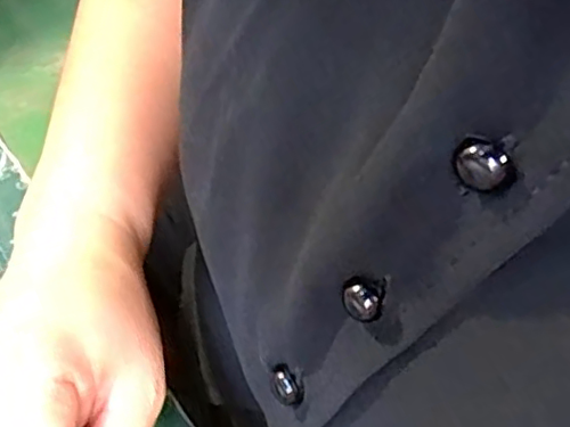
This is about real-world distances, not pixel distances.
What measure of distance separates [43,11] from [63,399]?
1.310 m

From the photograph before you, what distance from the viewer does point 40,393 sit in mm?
176

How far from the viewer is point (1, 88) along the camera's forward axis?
4.009ft

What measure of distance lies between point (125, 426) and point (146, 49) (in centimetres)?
15.7

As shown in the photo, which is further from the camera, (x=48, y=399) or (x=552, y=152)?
(x=48, y=399)

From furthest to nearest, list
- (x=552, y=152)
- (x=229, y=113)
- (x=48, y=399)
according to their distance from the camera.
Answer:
1. (x=229, y=113)
2. (x=48, y=399)
3. (x=552, y=152)

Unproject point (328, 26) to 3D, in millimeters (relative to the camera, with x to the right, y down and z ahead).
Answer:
(10, -47, 169)

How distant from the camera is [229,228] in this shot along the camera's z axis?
0.203 meters

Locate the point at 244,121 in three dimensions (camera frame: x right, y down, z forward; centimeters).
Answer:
(-1.2, -2.7, 19.3)

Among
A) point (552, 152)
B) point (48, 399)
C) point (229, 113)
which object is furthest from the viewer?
point (229, 113)

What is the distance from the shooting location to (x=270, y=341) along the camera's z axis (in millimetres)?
195

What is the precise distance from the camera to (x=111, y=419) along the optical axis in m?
0.200

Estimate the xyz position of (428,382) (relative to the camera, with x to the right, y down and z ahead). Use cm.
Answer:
(3.2, 3.9, 16.4)

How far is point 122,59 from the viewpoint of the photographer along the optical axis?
0.279 metres

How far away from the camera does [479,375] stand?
158mm

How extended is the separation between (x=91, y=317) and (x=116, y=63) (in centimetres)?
12.6

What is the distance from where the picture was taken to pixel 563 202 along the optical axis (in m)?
0.126

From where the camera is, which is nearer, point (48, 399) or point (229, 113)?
point (48, 399)

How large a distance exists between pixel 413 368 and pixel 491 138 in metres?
0.061

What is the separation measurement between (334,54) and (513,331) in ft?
0.251

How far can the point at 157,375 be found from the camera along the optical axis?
0.215 m

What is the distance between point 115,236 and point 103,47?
0.101 metres
